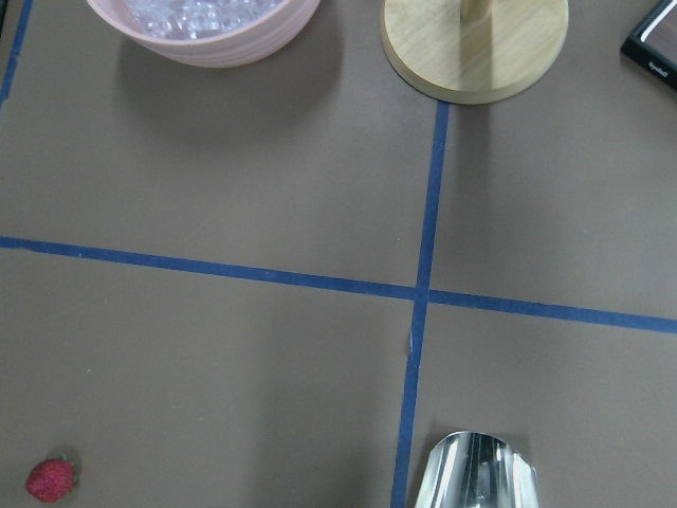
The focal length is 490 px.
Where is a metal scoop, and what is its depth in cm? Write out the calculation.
Location: (473, 470)
Opposite edges: (425, 469), (534, 469)
Size in the image = 534 - 425 = 109 px
Physical size ~ 7.5 cm
Depth = focal length * physical size / size in the image = 490 * 7.5 / 109 = 33.7 cm
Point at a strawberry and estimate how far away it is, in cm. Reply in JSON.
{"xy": [53, 478], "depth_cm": 36.8}
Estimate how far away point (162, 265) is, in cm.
40.6
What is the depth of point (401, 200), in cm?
39.1
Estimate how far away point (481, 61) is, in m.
0.388
